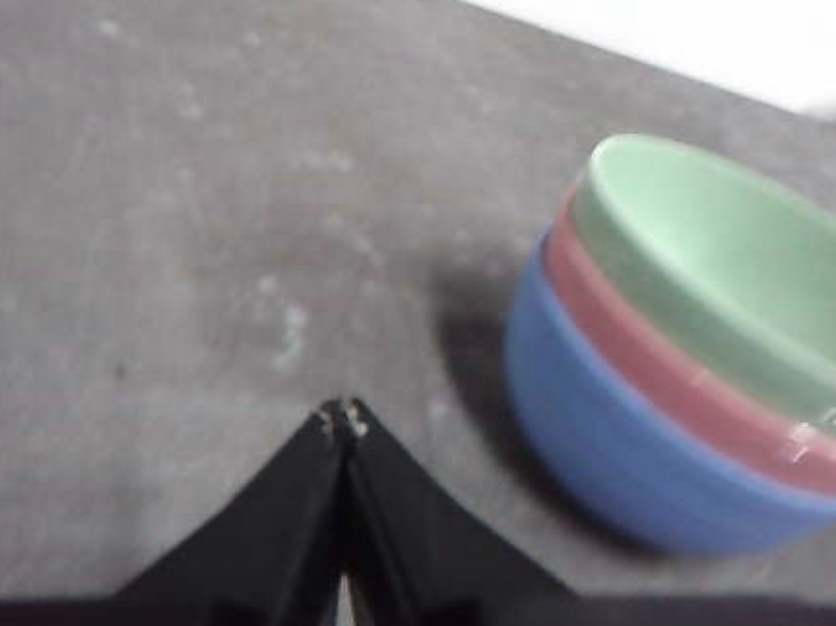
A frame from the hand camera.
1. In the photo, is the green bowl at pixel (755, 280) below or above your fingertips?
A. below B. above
B.
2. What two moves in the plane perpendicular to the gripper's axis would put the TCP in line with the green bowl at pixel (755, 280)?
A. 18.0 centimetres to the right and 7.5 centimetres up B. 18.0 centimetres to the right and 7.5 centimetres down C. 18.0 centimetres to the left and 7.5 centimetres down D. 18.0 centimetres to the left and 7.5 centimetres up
B.
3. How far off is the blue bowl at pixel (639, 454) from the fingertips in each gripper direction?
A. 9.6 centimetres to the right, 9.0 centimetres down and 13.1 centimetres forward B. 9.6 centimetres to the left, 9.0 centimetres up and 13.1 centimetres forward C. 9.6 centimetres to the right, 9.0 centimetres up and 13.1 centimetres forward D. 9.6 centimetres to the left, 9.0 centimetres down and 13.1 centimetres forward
A.
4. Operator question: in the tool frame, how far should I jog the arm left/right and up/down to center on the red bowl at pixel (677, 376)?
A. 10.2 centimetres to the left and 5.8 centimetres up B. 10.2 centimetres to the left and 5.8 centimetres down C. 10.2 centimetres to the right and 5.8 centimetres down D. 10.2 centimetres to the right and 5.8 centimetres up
C.
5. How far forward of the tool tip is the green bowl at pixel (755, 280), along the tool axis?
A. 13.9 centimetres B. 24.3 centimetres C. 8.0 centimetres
B.
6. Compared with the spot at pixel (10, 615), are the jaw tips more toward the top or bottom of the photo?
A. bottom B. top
B.
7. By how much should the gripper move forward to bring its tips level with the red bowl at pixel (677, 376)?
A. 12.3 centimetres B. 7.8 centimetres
A.
